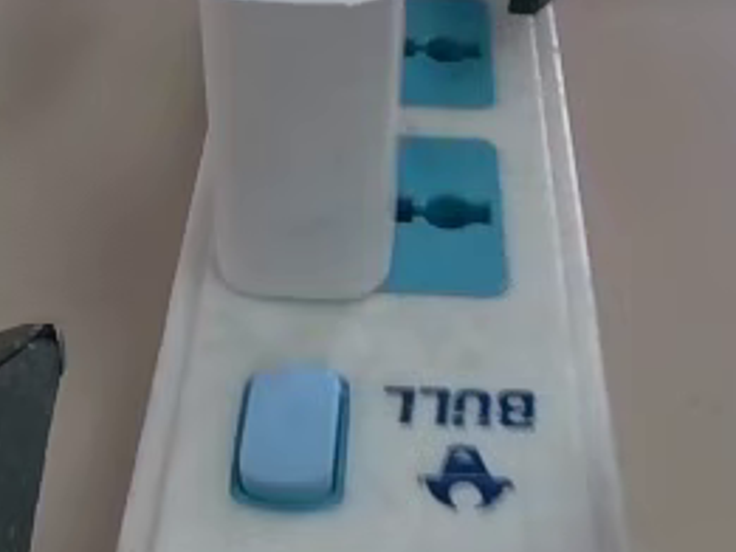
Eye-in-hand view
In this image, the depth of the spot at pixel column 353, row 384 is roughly 133 millimetres.
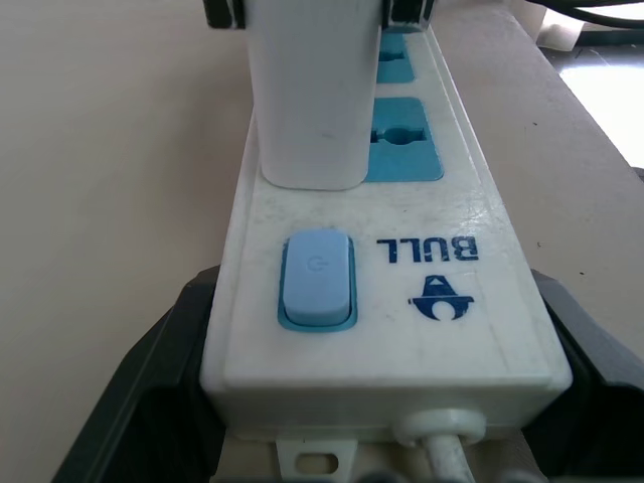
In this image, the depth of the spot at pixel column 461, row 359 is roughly 60 millimetres.
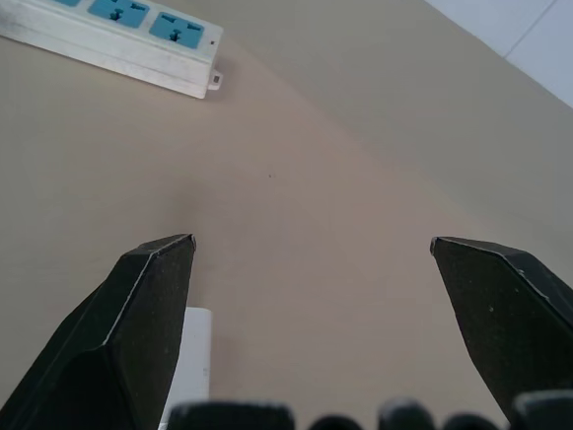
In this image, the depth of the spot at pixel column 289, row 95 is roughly 345 millimetres.
